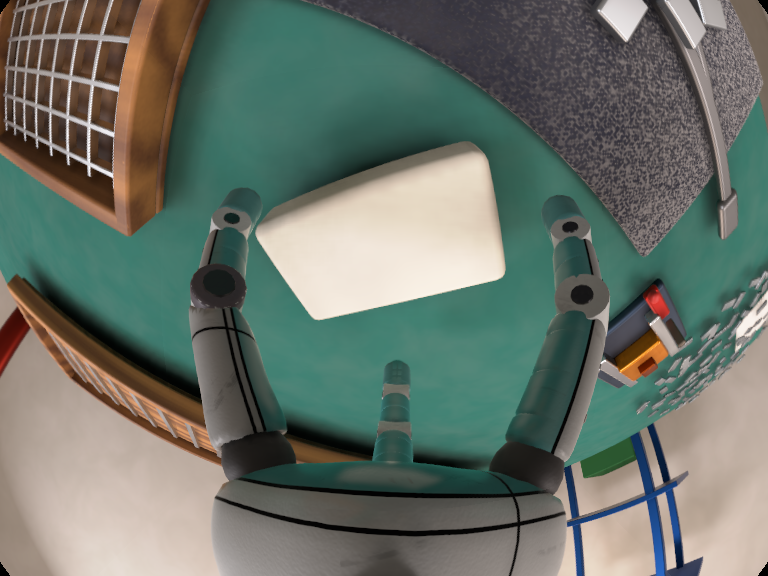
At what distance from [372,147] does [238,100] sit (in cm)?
7.1

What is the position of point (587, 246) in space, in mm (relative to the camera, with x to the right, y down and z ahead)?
(59, -12, 67)

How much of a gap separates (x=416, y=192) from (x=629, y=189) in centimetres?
12.4

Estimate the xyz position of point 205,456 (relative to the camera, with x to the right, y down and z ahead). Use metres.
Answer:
(-0.381, 0.359, 0.448)

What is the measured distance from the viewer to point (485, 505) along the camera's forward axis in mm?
28

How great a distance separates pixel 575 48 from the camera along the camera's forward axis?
7.0cm

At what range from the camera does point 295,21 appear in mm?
80

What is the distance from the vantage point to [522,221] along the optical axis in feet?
0.453

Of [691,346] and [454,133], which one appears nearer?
[454,133]

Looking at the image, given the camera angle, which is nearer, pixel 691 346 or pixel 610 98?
pixel 610 98

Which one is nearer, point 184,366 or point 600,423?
point 184,366

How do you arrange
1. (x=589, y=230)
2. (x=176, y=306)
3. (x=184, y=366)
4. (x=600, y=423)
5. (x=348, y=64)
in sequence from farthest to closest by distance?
(x=600, y=423) → (x=184, y=366) → (x=176, y=306) → (x=348, y=64) → (x=589, y=230)

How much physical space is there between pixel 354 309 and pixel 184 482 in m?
1.861

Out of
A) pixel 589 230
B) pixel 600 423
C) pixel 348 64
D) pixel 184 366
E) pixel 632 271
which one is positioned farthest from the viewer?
pixel 600 423

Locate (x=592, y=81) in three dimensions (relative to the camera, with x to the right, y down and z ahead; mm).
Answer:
(93, -92, 78)

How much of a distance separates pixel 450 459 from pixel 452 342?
1.121ft

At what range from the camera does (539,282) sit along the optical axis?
0.164 meters

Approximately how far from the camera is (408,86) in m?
0.100

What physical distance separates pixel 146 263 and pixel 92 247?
8.5 cm

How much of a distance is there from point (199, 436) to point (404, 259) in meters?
0.514

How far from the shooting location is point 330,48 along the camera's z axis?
0.089 m

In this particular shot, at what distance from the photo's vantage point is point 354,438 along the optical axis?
1.189 ft

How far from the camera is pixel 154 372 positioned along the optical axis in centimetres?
31.1
